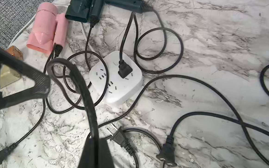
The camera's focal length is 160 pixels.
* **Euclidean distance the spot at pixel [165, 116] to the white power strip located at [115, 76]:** 11.9 cm.
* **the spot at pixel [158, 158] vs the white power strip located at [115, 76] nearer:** The spot at pixel [158, 158].
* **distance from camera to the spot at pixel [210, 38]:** 38.0 cm.
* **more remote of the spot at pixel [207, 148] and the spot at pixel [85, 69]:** The spot at pixel [85, 69].
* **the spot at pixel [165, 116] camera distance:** 32.1 cm.
